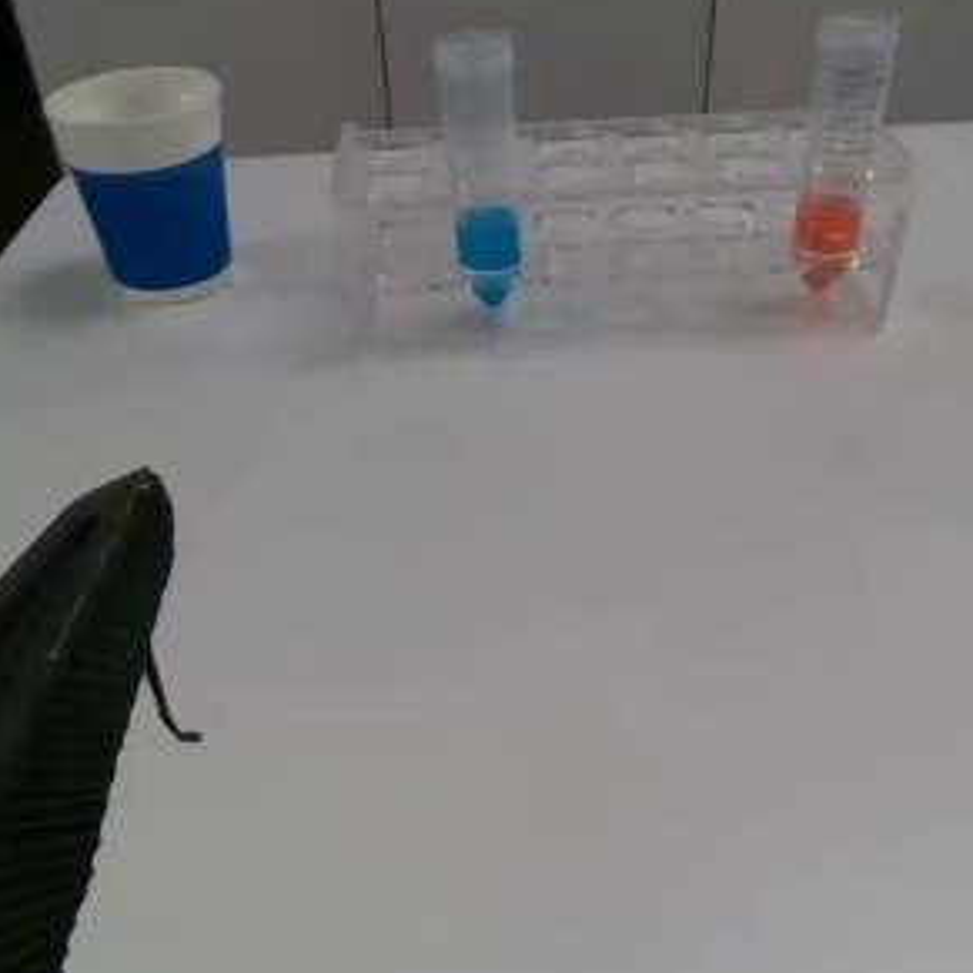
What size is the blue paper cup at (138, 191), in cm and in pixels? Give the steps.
Physical span ≈ 10.6 cm
Edges: (130, 72), (146, 302)
Span in the image = √((146 - 130)² + (302 - 72)²) = 231 px
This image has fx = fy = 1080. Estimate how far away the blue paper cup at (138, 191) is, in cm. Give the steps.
Distance = focal length × physical span / span in the image = 1080 × 10.6 / 231 = 49.6 cm
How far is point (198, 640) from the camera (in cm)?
34.9
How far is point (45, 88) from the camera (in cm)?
120.8
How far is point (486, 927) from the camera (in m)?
0.269
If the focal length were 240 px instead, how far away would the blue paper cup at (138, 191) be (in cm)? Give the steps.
Distance = focal length × physical span / span in the image = 240 × 10.6 / 231 = 11.0 cm
